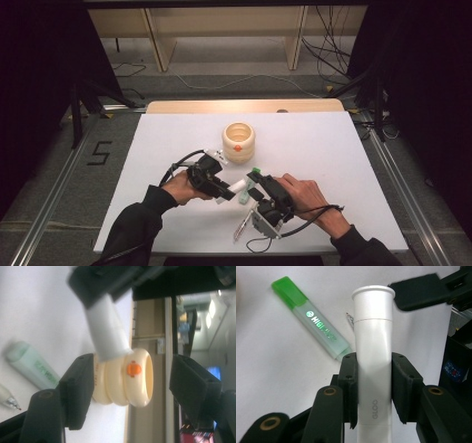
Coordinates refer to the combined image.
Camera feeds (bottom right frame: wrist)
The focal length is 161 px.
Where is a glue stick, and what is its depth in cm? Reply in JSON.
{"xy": [373, 357], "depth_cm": 7.8}
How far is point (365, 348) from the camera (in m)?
0.079
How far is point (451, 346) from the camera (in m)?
0.350
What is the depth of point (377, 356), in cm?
7.8
